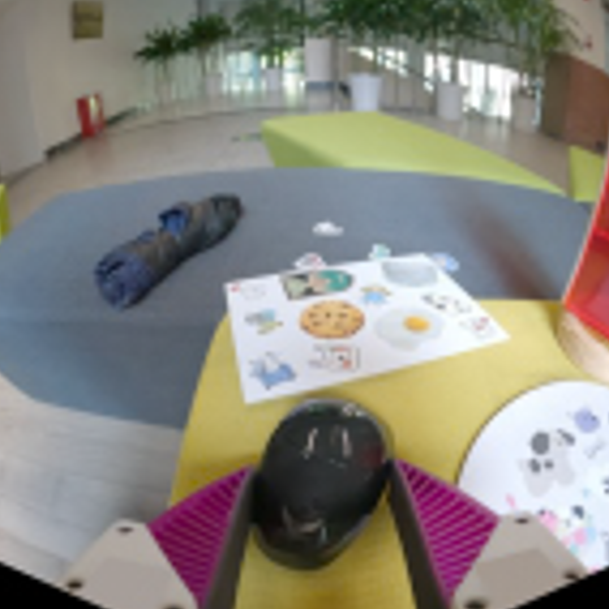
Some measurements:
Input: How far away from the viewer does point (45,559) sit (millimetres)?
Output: around 440 millimetres
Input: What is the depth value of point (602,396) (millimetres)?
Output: around 211 millimetres
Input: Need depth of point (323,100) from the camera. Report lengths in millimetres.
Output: around 4004 millimetres
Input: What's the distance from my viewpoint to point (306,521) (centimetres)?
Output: around 13.0 centimetres
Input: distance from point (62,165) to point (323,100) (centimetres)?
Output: around 299.9 centimetres
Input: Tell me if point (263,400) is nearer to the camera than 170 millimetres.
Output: no
